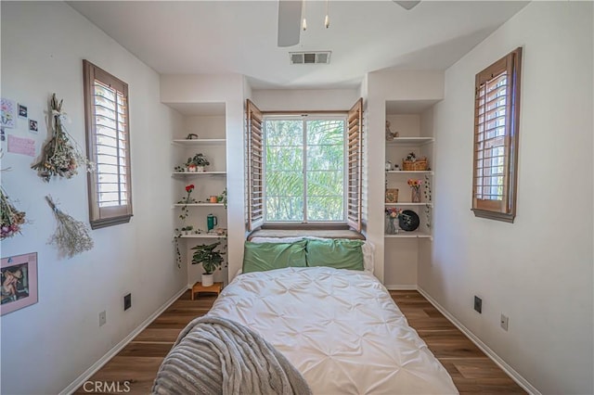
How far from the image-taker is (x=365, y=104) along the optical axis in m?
2.98

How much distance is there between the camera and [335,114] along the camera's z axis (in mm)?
3402

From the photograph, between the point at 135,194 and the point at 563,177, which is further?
the point at 135,194

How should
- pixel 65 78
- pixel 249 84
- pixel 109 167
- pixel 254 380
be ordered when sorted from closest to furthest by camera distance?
pixel 254 380 < pixel 65 78 < pixel 109 167 < pixel 249 84

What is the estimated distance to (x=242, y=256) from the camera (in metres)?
2.97

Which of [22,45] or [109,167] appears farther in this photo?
[109,167]

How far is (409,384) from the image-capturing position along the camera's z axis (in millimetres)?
1230

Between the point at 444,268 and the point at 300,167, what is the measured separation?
2.05 metres

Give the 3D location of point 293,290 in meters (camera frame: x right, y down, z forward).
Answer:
(-0.03, 0.77, 2.17)

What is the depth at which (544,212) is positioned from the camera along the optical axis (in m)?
1.68

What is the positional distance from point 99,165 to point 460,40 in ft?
10.3

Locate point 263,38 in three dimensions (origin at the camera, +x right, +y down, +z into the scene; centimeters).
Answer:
(-28, -132, 219)

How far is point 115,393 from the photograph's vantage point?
5.91ft

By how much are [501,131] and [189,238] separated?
3541 millimetres

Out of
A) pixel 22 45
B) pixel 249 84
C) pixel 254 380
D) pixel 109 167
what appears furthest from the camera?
pixel 249 84

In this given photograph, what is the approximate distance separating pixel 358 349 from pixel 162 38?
2.70 metres

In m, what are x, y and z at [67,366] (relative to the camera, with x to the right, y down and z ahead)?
(-1.55, 1.14, 1.78)

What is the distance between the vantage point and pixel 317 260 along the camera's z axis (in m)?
2.75

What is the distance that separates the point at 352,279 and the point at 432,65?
7.64ft

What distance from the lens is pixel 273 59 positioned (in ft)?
8.39

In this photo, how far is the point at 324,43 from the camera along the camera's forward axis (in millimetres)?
2266

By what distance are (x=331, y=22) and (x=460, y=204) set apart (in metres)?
2.01
